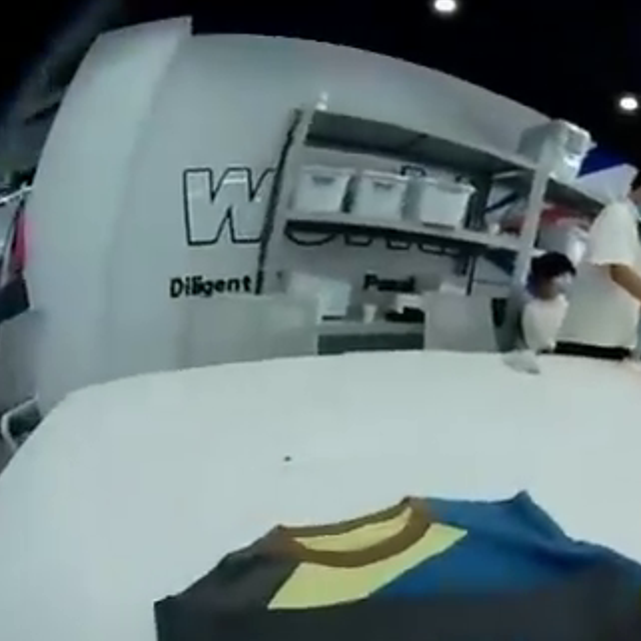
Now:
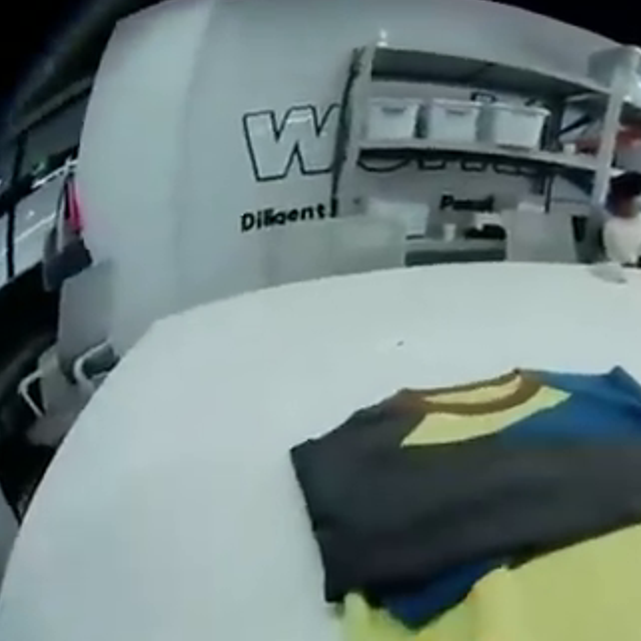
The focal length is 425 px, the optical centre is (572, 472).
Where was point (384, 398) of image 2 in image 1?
[257, 538]
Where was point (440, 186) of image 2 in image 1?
[364, 264]
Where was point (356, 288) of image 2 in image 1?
[260, 379]
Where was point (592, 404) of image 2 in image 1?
[489, 546]
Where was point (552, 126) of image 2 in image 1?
[477, 204]
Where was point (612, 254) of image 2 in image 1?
[530, 339]
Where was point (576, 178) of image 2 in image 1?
[498, 259]
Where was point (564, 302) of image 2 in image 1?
[472, 401]
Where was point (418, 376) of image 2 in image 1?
[297, 506]
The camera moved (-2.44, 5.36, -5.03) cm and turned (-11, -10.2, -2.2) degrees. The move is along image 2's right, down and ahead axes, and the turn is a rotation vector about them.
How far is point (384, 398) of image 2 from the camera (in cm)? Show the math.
Same point in image 1: (257, 538)
Lens distortion: too large to triangulate
Depth by eye ≈ 35.2 cm
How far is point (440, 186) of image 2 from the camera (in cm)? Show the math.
Same point in image 1: (364, 264)
Lens distortion: too large to triangulate
Depth by eye ≈ 220.7 cm
